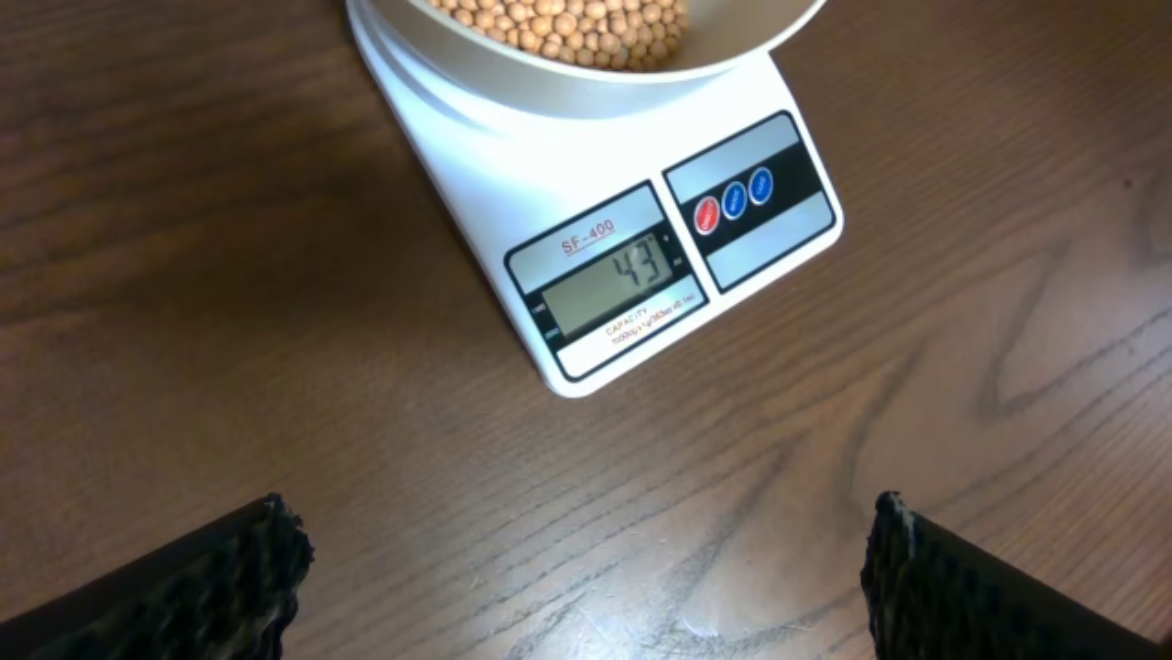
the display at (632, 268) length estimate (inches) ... 2.0
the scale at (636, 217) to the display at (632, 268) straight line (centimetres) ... 2.0
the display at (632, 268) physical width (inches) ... 0.8
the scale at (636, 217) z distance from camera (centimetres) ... 23.2
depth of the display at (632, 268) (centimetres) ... 23.1
